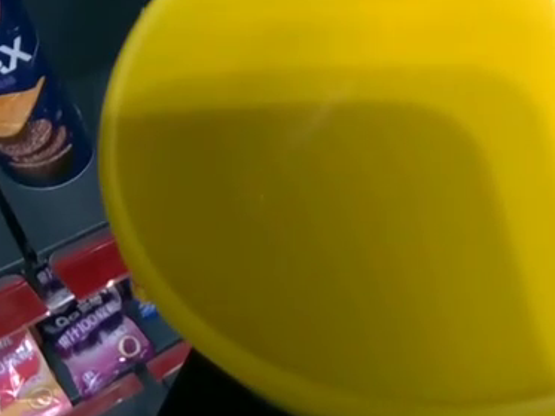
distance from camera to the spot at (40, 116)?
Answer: About 0.326 m
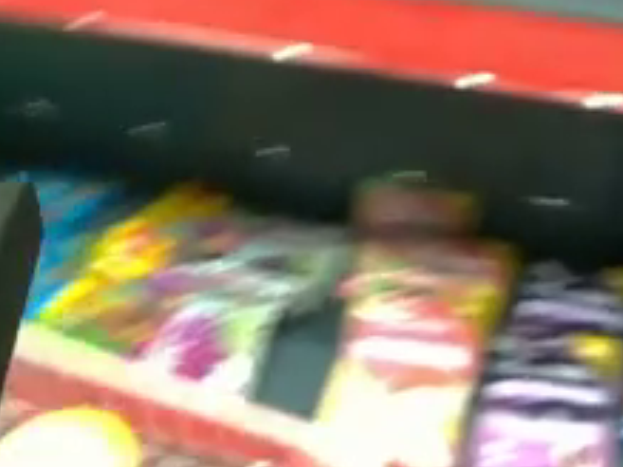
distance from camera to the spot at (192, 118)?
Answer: About 0.994 m
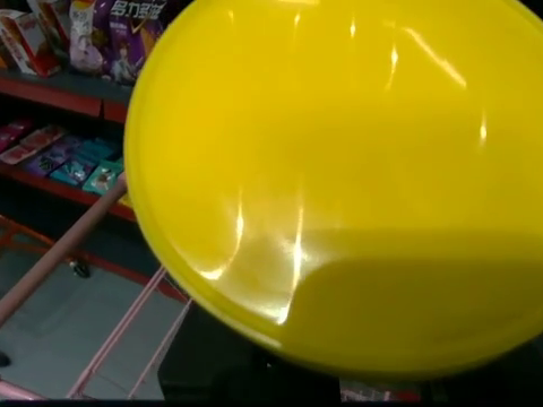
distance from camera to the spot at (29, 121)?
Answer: About 1.634 m
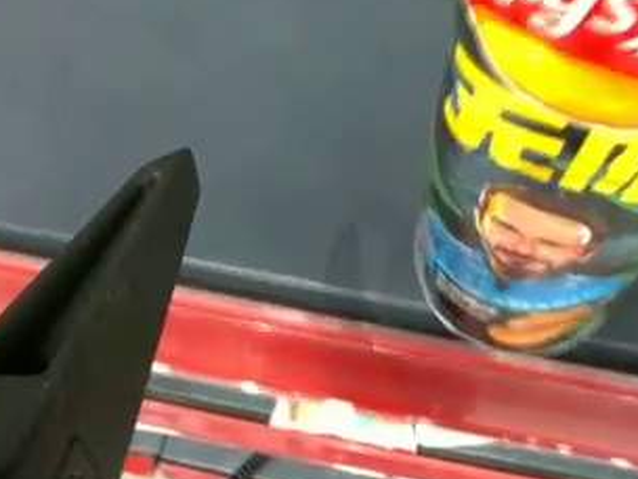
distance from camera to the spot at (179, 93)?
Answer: About 0.272 m
